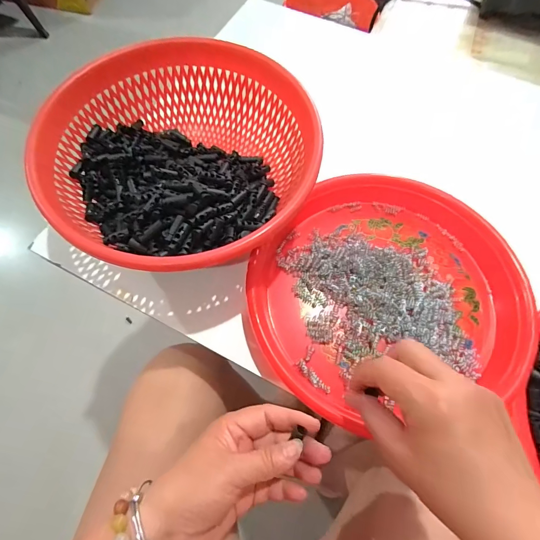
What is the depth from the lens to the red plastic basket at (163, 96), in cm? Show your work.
Edge pixels: (24, 153), (322, 153)
Physical size across the view ≈ 30.1 cm
Apparent size = 322 - 24 = 298 px
Focal length ≈ 350 px
Depth = focal length · physical size / apparent size = 350 · 30.1 / 298 = 35.4 cm
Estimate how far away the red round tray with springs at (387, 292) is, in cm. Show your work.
Edge pixels: (242, 317), (536, 315)
Physical size across the view ≈ 28.5 cm
Apparent size = √((536 - 242)² + (317 - 315)²) = 294 px
Depth = focal length · physical size / apparent size = 350 · 28.5 / 294 = 33.9 cm
